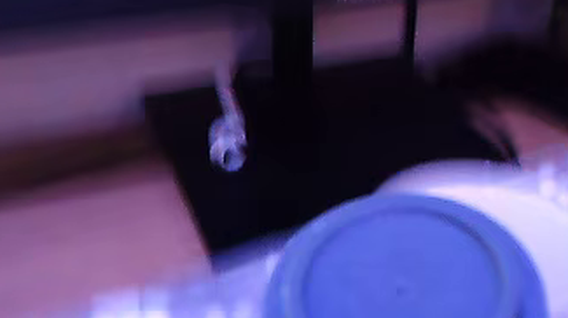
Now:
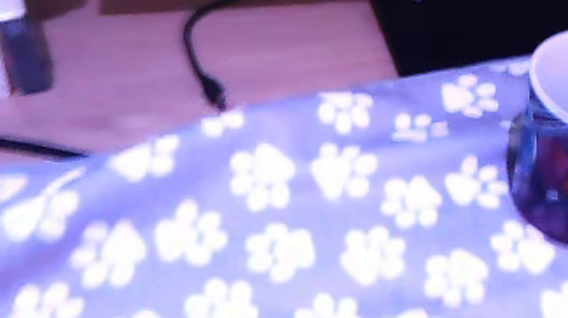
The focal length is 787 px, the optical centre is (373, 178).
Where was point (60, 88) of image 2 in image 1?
out of view
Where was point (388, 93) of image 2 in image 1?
[194, 301]
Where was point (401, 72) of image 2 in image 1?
[213, 267]
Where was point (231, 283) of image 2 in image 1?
out of view
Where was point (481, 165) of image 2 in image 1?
out of view
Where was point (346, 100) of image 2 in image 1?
out of view
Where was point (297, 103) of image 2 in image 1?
out of view
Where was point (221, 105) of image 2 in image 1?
out of view
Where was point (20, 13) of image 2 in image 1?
out of view
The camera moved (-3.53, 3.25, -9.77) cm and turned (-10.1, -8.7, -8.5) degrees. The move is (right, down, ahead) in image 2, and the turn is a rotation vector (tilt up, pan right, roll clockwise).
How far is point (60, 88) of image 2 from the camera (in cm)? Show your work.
Same point in image 1: out of view, so can't triangulate
Estimated depth ≈ 45.3 cm
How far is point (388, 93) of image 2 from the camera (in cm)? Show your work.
Same point in image 1: (194, 301)
Lens distortion: small
With the camera's turn undone = (194, 301) rotated by (10.1, 8.7, 8.5) degrees = (312, 142)
Disparity in x = 312 - 388 = -76 px
Pixels from centre = 312 - 373 = -61 px
Depth = (focal length × move right - pixels from centre × move ahead) / disparity = (787 × (-3.53) - (-61) × (-9.77)) / (-76) = (-2778.11 - 595.97) / (-76) = -3374.08 / (-76) = 44.4 cm
